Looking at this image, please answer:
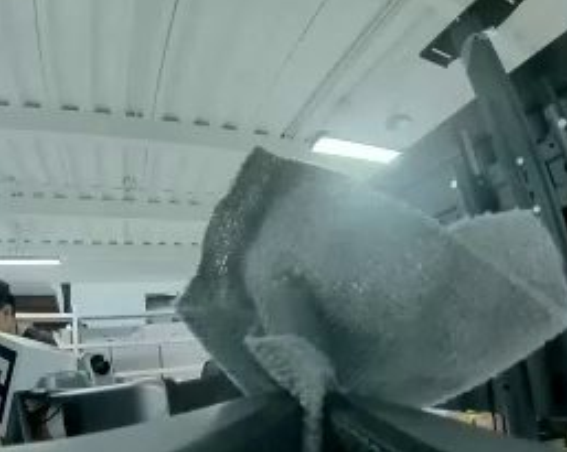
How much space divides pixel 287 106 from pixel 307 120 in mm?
248

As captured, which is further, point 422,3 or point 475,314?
point 422,3

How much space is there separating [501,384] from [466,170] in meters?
0.39

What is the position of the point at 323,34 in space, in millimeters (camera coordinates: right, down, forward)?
(223, -1169, 1849)

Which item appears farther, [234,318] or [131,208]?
[131,208]

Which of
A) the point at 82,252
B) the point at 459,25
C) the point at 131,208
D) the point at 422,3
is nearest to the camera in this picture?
the point at 459,25

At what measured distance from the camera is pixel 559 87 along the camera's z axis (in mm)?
481

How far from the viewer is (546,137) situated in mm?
449

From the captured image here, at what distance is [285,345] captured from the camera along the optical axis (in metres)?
0.10

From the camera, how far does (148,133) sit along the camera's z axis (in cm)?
236.0

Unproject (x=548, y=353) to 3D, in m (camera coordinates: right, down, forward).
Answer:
(0.455, 0.225, 0.453)

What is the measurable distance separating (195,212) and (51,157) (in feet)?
5.66

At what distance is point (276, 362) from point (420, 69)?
8.425ft

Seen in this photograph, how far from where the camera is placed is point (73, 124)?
2.14 m

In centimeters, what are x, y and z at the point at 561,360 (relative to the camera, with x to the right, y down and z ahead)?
(46.7, 23.2, 43.0)

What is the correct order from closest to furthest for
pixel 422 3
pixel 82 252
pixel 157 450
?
pixel 157 450
pixel 422 3
pixel 82 252

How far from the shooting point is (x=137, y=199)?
3624 mm

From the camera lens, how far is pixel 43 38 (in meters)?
1.57

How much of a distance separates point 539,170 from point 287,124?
2396 mm

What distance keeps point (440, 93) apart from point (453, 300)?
2.82 m

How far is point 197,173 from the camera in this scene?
3265mm

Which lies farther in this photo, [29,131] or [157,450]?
[29,131]

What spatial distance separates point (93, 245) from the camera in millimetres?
4669
